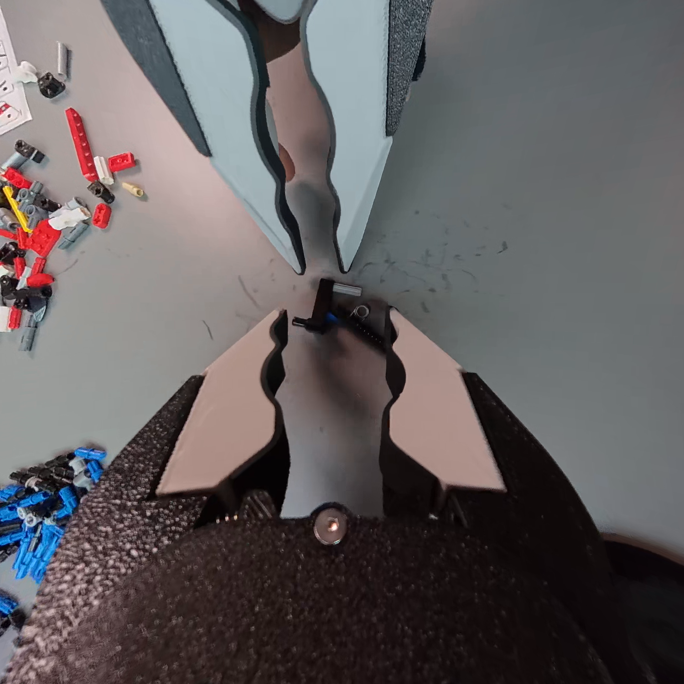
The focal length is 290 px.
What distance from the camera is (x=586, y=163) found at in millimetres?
149

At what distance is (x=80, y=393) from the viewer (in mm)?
180

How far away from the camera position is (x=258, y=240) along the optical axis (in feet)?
0.566

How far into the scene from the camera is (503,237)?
0.152 meters

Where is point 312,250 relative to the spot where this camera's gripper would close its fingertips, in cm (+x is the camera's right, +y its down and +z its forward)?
(-1.7, -3.9, 1.4)

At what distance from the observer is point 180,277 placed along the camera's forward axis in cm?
17.8

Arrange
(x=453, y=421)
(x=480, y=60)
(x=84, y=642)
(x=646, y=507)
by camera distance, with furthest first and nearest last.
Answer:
(x=480, y=60) > (x=646, y=507) > (x=453, y=421) > (x=84, y=642)

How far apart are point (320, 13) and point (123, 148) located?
182 millimetres

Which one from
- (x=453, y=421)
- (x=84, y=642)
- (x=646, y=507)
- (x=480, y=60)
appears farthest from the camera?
(x=480, y=60)

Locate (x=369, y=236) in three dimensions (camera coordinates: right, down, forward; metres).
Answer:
(0.015, -0.060, 0.163)

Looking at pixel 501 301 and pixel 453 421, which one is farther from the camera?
pixel 501 301

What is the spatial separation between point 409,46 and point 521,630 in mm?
138

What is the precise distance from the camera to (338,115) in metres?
0.099

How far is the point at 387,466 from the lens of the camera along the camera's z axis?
78mm

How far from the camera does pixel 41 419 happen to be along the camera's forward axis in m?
0.182

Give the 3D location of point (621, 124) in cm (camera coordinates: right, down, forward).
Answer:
(14.4, -11.2, 14.8)

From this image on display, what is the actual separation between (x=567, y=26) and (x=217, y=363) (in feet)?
0.821

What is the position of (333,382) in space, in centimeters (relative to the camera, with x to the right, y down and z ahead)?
(-0.4, 2.2, 15.8)

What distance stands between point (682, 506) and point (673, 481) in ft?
0.036

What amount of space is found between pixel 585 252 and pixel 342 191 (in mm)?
127

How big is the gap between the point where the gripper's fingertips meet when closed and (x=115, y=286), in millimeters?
149

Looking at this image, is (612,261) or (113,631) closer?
(113,631)

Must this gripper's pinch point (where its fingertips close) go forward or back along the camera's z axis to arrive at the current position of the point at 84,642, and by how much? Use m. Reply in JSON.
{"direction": "back", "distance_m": 0.113}

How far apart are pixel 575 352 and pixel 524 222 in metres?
0.071

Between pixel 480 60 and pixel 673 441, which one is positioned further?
pixel 480 60

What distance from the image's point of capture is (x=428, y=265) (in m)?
0.156

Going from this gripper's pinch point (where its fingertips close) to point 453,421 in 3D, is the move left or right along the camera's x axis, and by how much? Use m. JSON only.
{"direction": "right", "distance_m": 0.030}
